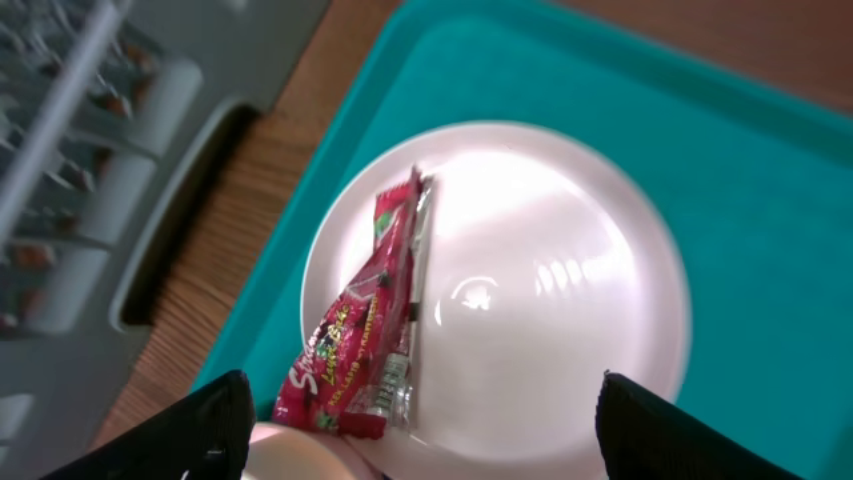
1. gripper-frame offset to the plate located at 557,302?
0.067 m right / 0.048 m down / 0.112 m forward.
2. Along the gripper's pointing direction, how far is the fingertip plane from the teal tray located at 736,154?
About 0.141 m.
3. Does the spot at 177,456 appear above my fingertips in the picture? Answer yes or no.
No.
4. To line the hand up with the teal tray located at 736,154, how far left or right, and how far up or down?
0.156 m right / 0.021 m up.
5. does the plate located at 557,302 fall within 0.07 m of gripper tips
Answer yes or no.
No.
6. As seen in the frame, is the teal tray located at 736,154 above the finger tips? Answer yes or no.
Yes.
